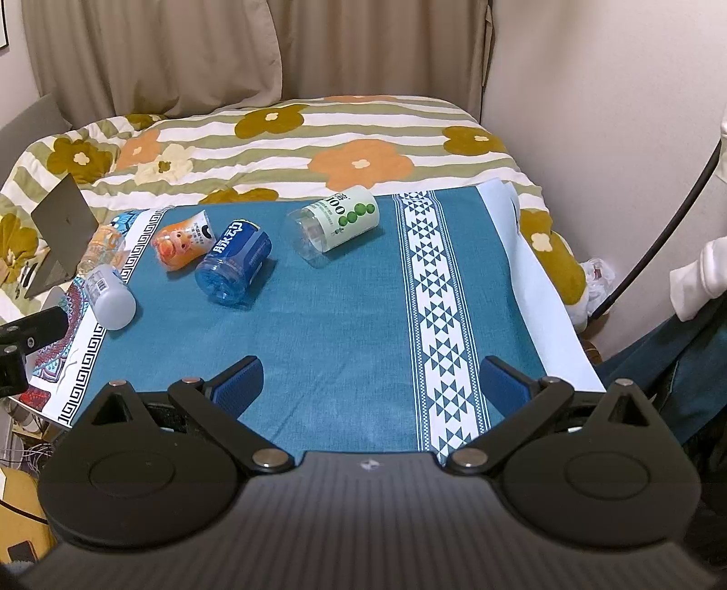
Operator: Checking: how far is the point at [492, 51] from my camera right now?
Robot: about 1120mm
Operator: Does the point at [426, 418] fall at a range of less than 500mm from the camera? True or false?
Robot: true
Operator: Find the real distance, not the image one, between the point at [426, 418] and the point at [392, 88].
Robot: about 1465mm
Operator: Measure the straight-line distance from the point at [513, 233] to the point at [236, 179].
Robot: about 777mm
Operator: Please report the distance between the lens and the point at [392, 88].
Robot: about 1369mm
Operator: If I'm looking through this camera, how far away is the point at [513, 233]?
Robot: about 402mm
